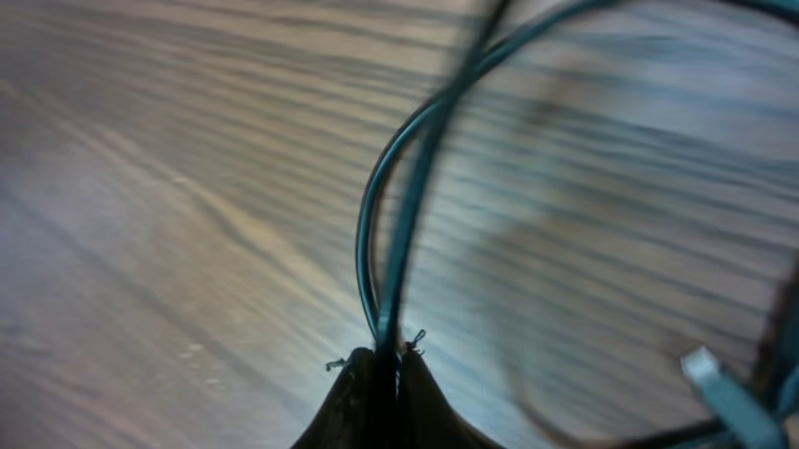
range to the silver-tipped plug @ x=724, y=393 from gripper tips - 10.7 centimeters.
